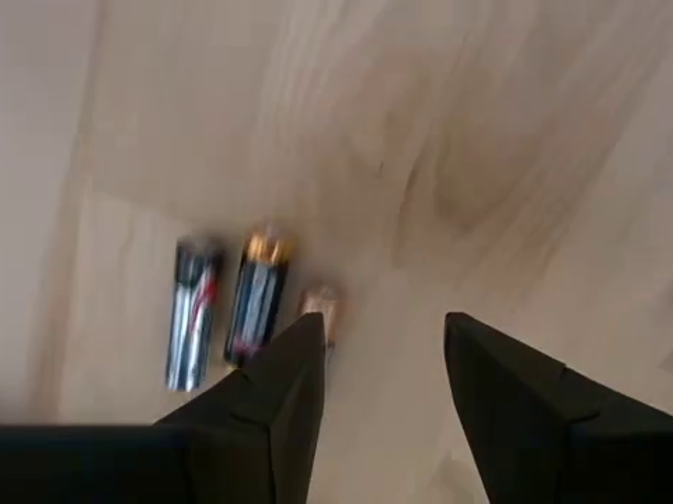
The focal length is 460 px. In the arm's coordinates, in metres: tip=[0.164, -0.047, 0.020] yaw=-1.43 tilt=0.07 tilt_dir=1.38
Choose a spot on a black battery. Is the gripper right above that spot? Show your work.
Black battery: at (269, 244)
Spot straight below the gripper: (383, 285)
Error right in the picture ~ -0.033 m
Error up in the picture ~ 0.016 m
Picture right, in the arm's axes = (cos(yaw), sin(yaw)) = (cos(-1.43), sin(-1.43)) = (0.140, -0.990)
Picture up, in the arm's axes = (-sin(yaw), cos(yaw)) = (0.990, 0.140)
Move = error right * picture right + error up * picture up = -0.033 * (0.140, -0.990) + 0.016 * (0.990, 0.140) = (0.011, 0.035) m
Target = tip + move = (0.164, -0.047) + (0.011, 0.035) = (0.175, -0.012) m
Distance to move = sqrt(0.011**2 + 0.035**2) = 0.037 m
Lined up (within 0.02 m)? 0.037 >= 0.02, so no
